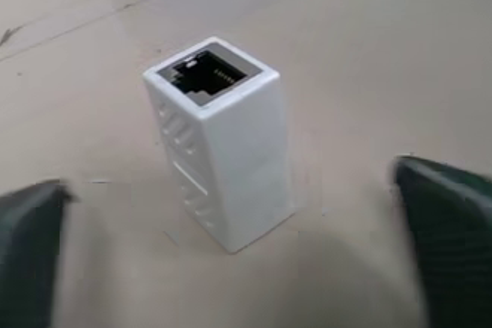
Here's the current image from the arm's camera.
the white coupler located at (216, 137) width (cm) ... 2
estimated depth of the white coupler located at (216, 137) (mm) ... 94
